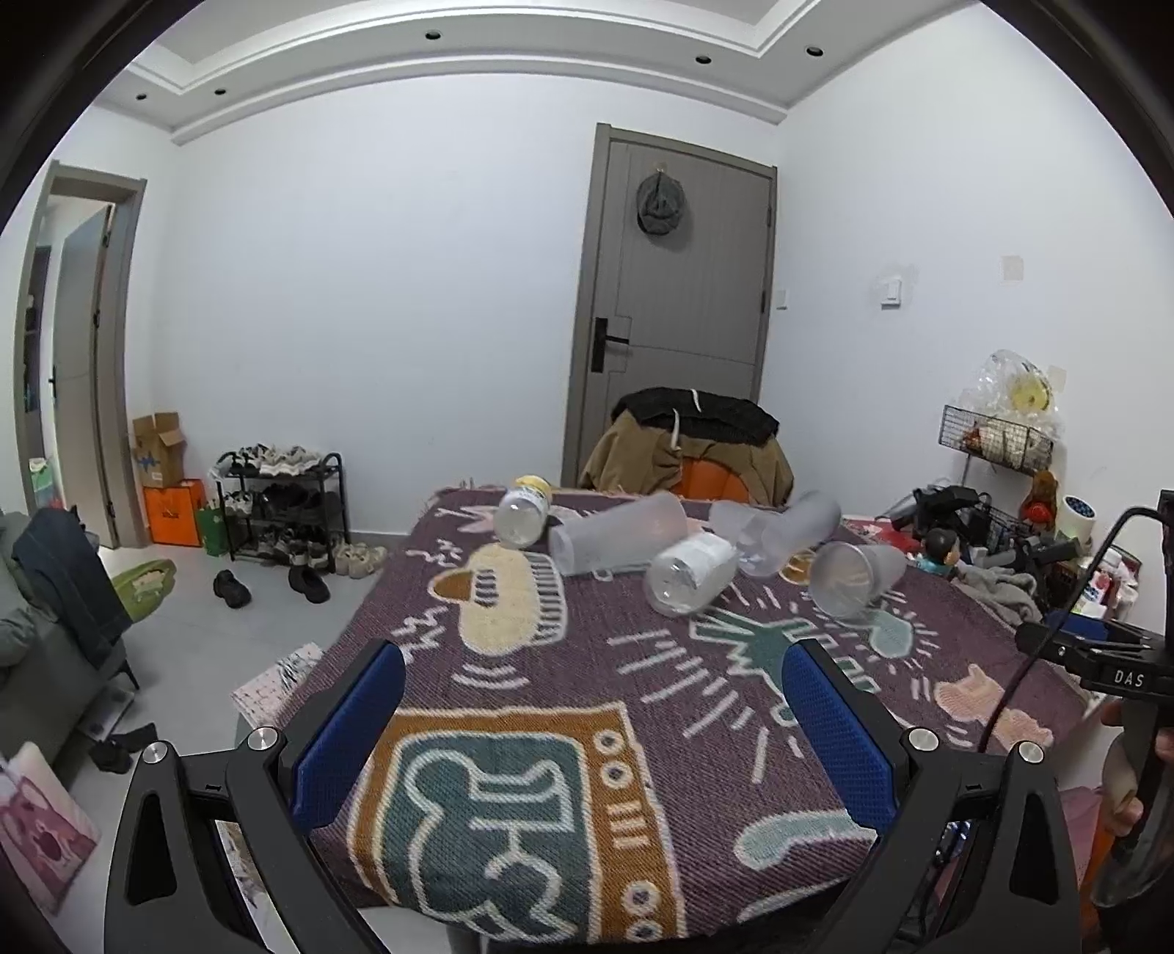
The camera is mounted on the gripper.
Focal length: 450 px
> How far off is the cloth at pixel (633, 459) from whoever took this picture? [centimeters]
Maybe 130.8 centimeters.
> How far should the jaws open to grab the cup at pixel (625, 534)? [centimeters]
7.2 centimeters
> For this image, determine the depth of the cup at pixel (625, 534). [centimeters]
The camera is 52.0 centimeters from the cup at pixel (625, 534).
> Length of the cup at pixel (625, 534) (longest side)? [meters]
Probably 0.166 meters.
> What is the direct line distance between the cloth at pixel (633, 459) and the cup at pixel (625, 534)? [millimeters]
Estimated: 813 millimeters.
